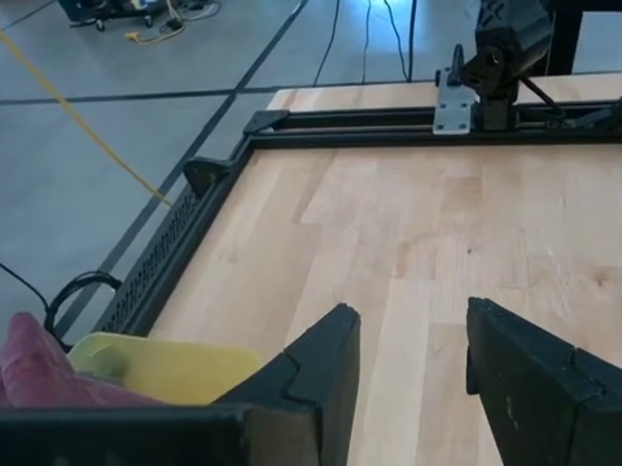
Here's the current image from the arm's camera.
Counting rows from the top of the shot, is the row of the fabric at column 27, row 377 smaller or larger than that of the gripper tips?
The row number is larger for the fabric at column 27, row 377.
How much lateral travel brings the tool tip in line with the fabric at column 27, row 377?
The lateral move that lines the hand up with the fabric at column 27, row 377 is 22.1 cm left.
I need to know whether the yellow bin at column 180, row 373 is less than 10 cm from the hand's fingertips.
No.
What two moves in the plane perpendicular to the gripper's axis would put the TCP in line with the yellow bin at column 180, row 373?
To center the yellow bin at column 180, row 373 on the tool axis, the gripper moves 18.0 cm left and 18.5 cm down.
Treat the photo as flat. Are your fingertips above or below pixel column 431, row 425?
In the photo, the fingertips are above pixel column 431, row 425.
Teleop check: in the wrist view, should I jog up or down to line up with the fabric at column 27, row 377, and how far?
According to the wrist camera, the fabric at column 27, row 377 sits relative to the claw's center line at 11.3 cm down.
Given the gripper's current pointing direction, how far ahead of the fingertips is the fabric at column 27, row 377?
Only counting the approach direction, the fabric at column 27, row 377 is forward of the fingertip plane by 11.3 cm.
